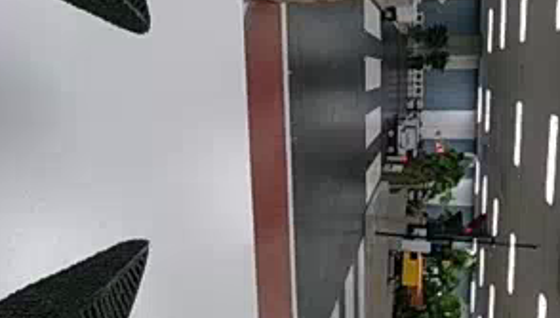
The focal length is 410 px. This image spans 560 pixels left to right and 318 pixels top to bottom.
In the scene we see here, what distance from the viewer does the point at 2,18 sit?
235 mm

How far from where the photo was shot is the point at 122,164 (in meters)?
0.330

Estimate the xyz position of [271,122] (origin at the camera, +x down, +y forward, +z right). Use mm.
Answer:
(-262, 2963, -54)

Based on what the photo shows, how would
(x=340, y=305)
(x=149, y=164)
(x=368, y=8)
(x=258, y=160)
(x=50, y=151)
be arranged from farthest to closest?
(x=368, y=8)
(x=340, y=305)
(x=258, y=160)
(x=149, y=164)
(x=50, y=151)

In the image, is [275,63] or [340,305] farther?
[340,305]

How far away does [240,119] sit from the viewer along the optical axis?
507 millimetres

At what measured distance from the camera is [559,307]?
203.25 inches

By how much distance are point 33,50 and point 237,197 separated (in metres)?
0.298

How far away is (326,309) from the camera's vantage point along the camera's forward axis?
14.719 ft

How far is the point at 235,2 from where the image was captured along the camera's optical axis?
475mm

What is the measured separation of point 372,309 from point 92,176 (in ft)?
24.749

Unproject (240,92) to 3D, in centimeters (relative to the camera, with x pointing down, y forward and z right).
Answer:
(-8.1, 50.2, -4.6)

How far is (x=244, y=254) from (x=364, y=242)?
615.9 cm

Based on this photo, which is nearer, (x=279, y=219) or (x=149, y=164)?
(x=149, y=164)

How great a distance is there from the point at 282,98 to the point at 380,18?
18.837ft

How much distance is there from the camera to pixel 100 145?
1.010 feet

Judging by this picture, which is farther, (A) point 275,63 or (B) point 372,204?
(B) point 372,204

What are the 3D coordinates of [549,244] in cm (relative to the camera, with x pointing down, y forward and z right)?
(123.3, 565.1, 385.9)

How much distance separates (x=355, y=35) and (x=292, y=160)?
9.794ft

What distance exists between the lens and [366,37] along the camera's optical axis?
21.431 feet

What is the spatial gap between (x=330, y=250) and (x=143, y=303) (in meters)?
4.403

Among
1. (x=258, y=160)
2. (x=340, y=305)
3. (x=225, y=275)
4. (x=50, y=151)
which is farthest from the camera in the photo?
(x=340, y=305)

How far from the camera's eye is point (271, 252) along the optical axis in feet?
10.121
